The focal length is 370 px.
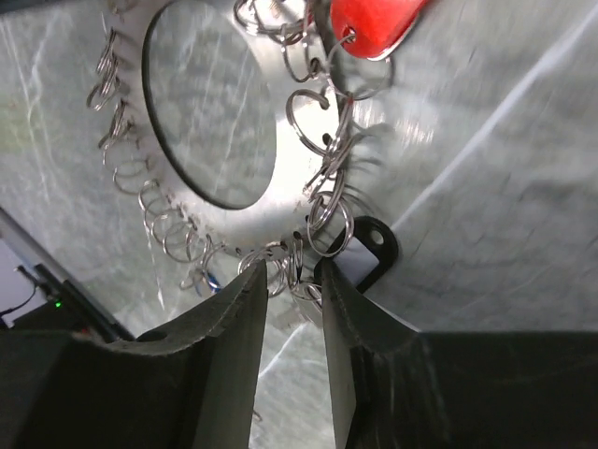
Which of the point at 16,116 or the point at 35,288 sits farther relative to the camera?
the point at 35,288

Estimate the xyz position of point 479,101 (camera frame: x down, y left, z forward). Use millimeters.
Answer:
(-30, -43, 91)

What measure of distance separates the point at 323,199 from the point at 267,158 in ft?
0.098

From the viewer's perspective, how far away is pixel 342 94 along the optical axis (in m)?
0.113

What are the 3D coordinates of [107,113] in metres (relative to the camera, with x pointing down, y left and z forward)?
(-0.064, 0.117, 0.215)

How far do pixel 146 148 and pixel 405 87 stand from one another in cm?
15.2

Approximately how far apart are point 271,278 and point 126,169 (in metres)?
0.125

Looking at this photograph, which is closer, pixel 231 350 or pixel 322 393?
pixel 231 350

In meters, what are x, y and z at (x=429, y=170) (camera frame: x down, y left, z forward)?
(-0.015, -0.036, 0.107)

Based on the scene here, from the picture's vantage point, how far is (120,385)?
0.133ft

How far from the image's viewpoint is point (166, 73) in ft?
0.539

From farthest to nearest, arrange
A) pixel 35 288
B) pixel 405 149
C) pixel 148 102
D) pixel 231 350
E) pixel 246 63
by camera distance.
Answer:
pixel 35 288
pixel 148 102
pixel 246 63
pixel 405 149
pixel 231 350

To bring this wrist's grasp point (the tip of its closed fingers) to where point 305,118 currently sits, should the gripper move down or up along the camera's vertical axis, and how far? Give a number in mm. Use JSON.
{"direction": "up", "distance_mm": 54}

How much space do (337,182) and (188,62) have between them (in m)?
0.083

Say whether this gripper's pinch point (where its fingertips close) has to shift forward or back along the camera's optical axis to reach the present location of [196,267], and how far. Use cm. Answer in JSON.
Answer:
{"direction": "forward", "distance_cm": 7.8}

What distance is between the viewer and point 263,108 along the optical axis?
13.7cm

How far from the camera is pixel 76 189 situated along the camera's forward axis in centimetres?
30.8

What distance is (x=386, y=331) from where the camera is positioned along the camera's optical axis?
0.077 m

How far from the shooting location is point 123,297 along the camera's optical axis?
35.8cm

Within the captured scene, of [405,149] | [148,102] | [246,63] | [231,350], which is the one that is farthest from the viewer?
[148,102]

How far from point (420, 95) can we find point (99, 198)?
0.265 m

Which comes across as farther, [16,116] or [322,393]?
[16,116]

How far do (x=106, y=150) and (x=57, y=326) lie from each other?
0.357 m

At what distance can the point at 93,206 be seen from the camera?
0.979 feet

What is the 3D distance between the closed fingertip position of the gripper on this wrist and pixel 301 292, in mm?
24

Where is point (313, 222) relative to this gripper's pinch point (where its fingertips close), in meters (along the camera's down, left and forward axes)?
(-0.019, -0.008, -0.005)

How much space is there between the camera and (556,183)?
88 mm
